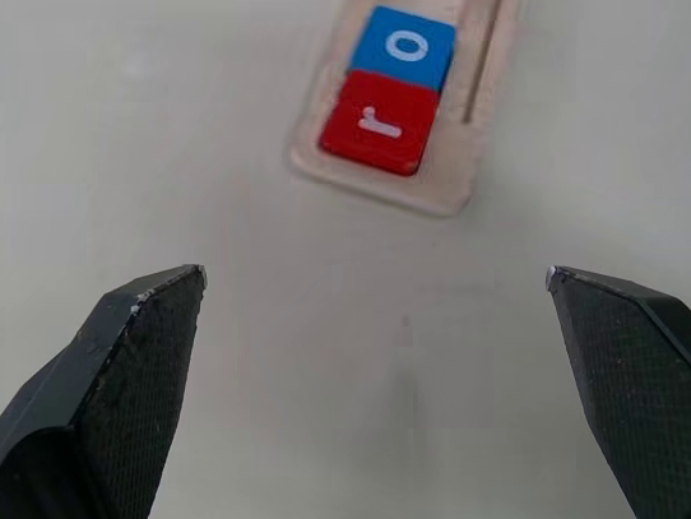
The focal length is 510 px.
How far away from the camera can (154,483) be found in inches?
2.94

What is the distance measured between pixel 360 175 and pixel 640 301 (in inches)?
4.02

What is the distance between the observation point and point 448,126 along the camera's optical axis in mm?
171

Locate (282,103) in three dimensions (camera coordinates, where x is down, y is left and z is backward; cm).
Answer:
(-5.4, 2.2, -17.3)

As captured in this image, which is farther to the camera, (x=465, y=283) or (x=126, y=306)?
(x=465, y=283)

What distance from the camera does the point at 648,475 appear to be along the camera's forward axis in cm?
7.2

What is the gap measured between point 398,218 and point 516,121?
5.6 cm

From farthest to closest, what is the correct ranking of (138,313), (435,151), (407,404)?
(435,151) > (407,404) > (138,313)

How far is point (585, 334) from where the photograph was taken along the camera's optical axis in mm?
89

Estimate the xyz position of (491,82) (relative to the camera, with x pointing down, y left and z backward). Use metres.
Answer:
(-0.063, -0.052, -0.177)

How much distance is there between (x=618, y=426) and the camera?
80mm

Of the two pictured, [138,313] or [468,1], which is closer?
[138,313]

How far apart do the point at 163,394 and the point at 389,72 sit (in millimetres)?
135

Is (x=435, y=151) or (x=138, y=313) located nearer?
(x=138, y=313)

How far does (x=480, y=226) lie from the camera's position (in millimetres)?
159

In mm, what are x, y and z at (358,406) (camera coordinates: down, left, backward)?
(40, -4, -137)

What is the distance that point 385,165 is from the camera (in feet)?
0.535

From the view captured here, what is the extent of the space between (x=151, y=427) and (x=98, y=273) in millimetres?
86

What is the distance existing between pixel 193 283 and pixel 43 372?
0.036 metres

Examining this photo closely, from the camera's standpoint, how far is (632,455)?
0.249 ft

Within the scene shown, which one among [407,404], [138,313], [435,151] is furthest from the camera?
[435,151]

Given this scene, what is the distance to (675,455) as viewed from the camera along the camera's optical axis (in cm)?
6.7

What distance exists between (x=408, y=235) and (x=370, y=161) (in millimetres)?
28
